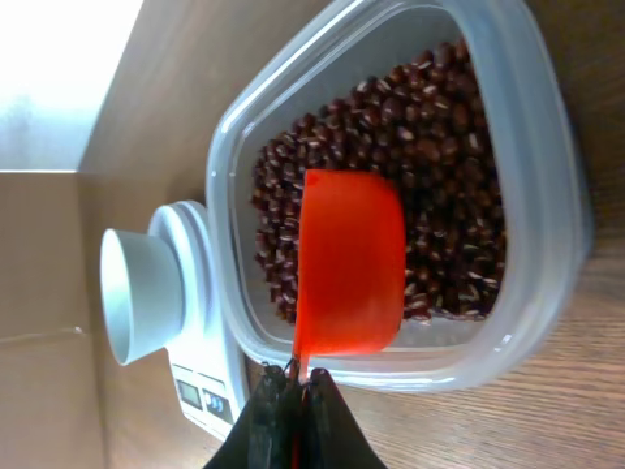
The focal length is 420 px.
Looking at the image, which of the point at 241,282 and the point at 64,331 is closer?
the point at 241,282

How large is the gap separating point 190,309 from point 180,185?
17.0 centimetres

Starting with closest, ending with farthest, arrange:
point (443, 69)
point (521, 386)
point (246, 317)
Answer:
point (443, 69) < point (521, 386) < point (246, 317)

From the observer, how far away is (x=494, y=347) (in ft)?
0.316

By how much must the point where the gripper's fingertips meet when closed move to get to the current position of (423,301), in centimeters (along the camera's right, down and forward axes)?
(4.0, -1.2, 5.1)

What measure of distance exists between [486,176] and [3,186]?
4.013 feet

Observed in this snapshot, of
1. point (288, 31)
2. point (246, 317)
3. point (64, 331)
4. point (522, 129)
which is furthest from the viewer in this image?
point (64, 331)

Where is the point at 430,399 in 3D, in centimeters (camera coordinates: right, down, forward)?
(5.6, 7.9, 20.3)

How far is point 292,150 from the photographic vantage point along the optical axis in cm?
19.0

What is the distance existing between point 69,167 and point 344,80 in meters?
1.128

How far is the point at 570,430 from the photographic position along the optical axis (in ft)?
0.501

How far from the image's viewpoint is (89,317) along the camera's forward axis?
1071mm

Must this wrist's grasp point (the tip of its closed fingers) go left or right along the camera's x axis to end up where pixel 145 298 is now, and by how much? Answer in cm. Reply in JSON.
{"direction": "left", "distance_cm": 13.0}

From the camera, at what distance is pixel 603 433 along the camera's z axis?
14.4cm

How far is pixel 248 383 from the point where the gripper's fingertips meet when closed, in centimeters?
28.1

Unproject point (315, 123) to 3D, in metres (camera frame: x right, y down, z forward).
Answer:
(0.001, -0.048, 0.181)

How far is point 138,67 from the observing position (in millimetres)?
574

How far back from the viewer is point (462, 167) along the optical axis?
0.135 m

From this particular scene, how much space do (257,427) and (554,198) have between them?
70 millimetres

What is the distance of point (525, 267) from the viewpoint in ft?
0.287

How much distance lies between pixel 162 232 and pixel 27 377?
86.7 cm

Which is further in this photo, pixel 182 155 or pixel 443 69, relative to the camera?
pixel 182 155

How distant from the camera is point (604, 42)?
13.7cm

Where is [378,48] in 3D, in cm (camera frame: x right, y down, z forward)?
(2.2, -6.1, 14.0)

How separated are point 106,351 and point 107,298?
1.912 ft

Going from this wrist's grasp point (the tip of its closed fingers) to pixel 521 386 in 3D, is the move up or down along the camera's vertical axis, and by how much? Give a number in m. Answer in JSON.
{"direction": "down", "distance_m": 0.025}

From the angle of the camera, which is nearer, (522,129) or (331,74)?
(522,129)
